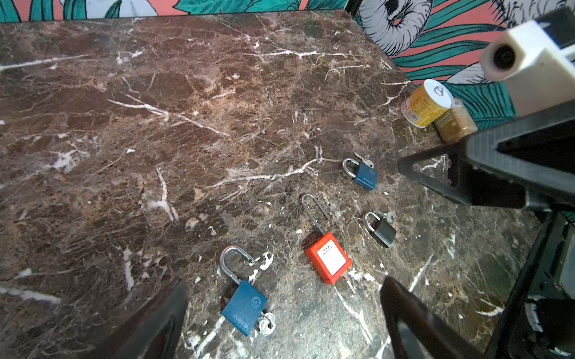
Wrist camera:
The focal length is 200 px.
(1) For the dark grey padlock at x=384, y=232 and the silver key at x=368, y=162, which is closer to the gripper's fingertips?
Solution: the dark grey padlock
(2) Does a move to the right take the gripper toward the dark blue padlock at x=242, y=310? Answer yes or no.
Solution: no
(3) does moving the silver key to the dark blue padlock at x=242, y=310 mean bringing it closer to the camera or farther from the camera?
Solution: closer
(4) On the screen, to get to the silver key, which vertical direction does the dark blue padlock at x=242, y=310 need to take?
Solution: up
